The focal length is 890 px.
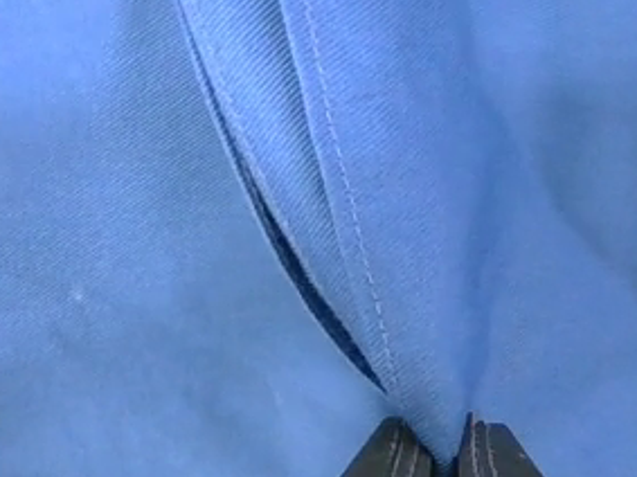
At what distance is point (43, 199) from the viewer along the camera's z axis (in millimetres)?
177

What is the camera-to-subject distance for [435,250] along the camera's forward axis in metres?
0.163

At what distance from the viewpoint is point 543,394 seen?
17.9 cm

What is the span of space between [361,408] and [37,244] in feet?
0.233

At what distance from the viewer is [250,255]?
0.579 ft

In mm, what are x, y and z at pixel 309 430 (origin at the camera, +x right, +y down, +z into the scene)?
(-2, 41, 186)

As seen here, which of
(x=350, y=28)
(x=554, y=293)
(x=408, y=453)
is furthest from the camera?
(x=554, y=293)

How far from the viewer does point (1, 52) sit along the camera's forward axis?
170 mm

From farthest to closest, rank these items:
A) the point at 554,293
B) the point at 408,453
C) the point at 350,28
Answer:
the point at 554,293, the point at 350,28, the point at 408,453

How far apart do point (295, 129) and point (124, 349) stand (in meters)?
0.060

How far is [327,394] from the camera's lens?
184 millimetres

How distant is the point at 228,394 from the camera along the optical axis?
0.617 feet

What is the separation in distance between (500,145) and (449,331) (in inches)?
1.47

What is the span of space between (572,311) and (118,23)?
102 millimetres

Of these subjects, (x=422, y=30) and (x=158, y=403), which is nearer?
(x=422, y=30)

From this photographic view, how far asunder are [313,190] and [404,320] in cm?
2.9

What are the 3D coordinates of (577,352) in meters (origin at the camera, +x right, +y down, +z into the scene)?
(0.054, 0.023, 0.178)

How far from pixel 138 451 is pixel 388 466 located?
0.312ft

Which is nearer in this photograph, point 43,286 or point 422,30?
point 422,30

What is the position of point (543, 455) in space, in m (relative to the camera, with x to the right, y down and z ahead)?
(0.048, 0.046, 0.181)

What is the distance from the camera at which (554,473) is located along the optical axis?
18.1 centimetres

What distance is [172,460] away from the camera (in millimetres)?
193
